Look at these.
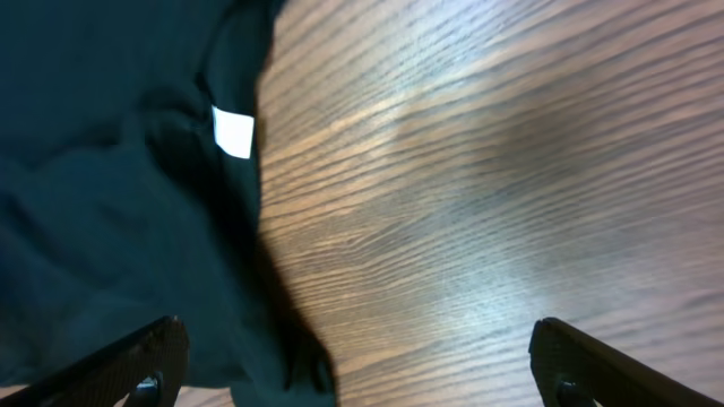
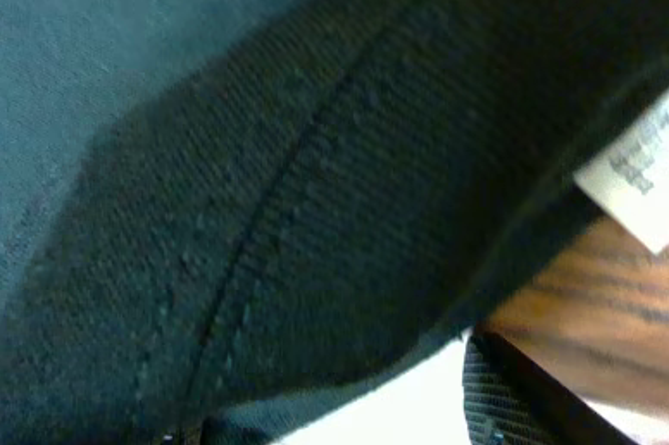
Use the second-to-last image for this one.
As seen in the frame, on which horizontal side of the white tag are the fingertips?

Right.

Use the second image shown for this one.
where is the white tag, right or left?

Right.

